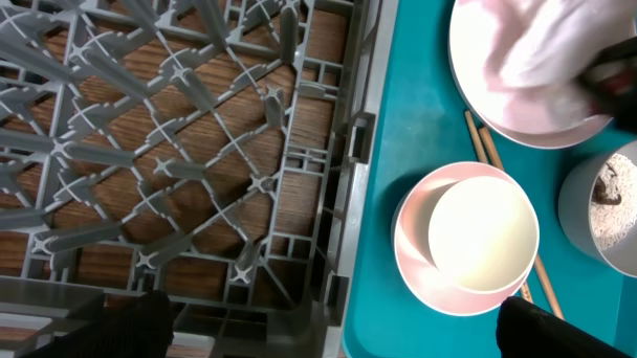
Q1. Were the photo reflected across its horizontal midline, where would the wooden chopstick located at (x=485, y=134) end up, left or right?
A1. right

Q2. If someone said the camera shows the wooden chopstick located at (x=485, y=134) on the gripper's right, would you agree or disagree?
A2. agree

